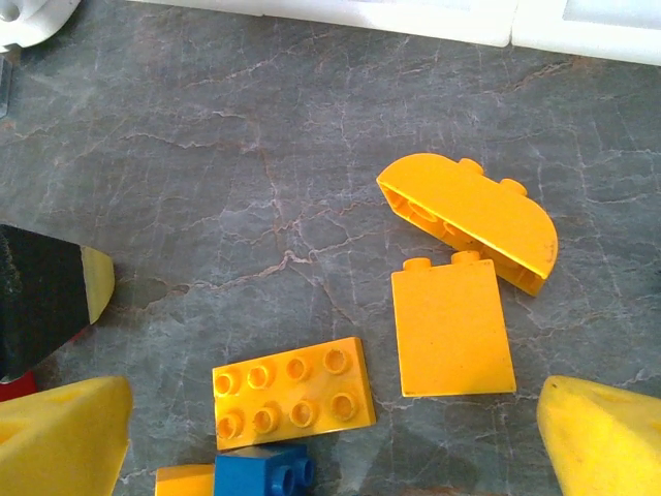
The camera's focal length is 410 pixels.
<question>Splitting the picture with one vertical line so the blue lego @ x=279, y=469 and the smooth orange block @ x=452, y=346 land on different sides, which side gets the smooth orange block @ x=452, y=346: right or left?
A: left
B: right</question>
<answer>B</answer>
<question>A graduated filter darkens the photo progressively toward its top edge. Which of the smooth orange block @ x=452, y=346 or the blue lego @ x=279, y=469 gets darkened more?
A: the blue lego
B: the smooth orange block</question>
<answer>B</answer>
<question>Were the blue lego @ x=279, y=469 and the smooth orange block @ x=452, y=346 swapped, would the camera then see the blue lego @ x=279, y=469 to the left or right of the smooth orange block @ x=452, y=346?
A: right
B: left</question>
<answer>A</answer>
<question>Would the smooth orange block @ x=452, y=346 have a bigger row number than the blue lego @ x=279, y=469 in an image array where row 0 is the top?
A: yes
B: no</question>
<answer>B</answer>
